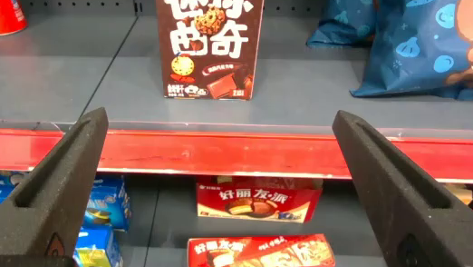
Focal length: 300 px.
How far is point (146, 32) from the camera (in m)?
0.438
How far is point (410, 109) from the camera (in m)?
0.291
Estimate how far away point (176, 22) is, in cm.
26.1
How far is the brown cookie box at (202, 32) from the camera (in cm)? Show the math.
Physical span ≈ 8.8 cm
Endpoints: (159, 32), (258, 32)
Span in the image = 258 - 159 = 99 px
Distance = focal length * physical span / span in the image = 300 * 8.8 / 99 = 26.7 cm
